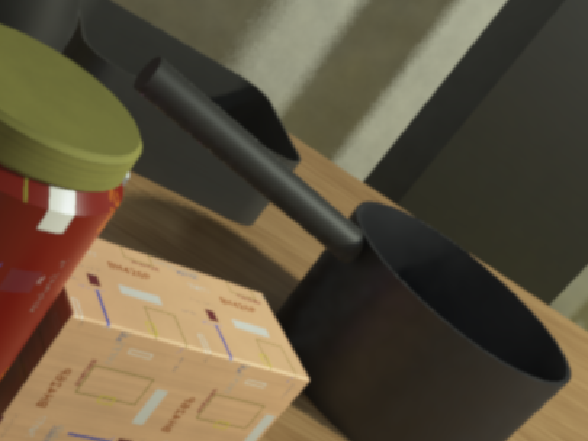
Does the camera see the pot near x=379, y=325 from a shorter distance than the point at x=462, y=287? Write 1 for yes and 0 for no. 1
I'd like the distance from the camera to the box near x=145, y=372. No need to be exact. about 36 cm
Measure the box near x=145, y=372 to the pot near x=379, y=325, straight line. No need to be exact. about 20 cm
